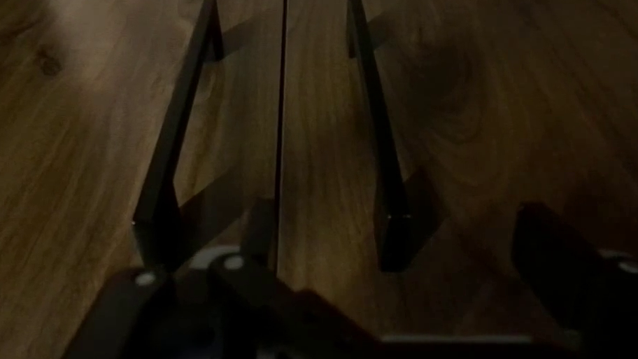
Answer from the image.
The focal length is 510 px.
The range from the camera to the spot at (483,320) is 0.205 meters.
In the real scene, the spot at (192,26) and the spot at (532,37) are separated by 0.256 meters, point to point.
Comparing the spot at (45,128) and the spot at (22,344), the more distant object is the spot at (45,128).
